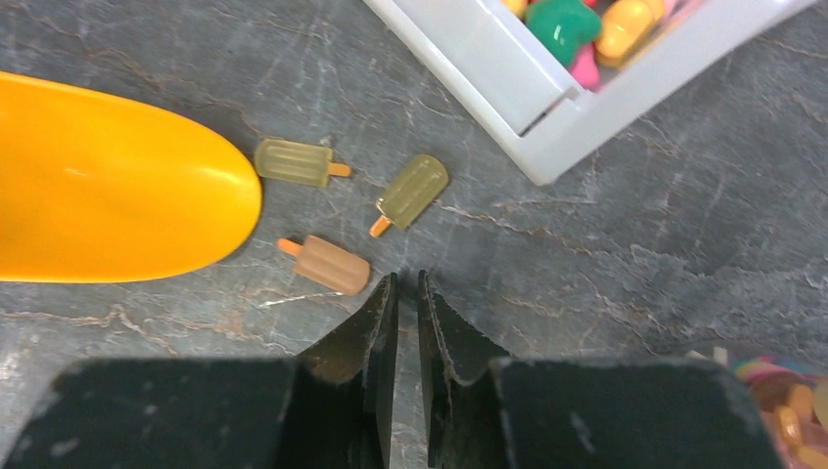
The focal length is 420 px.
Input: How far does the TCP still need to travel forward to reach the level of the scoop at (107, 187)?
Output: 25 millimetres.
Input: what's the side-to-side gap from the fingers to the scoop at (107, 187)
Output: Left: 105 millimetres.
Input: my fingertips and the white bin at (509, 88), less than 150 millimetres apart? Reply YES or NO.
Output: YES.
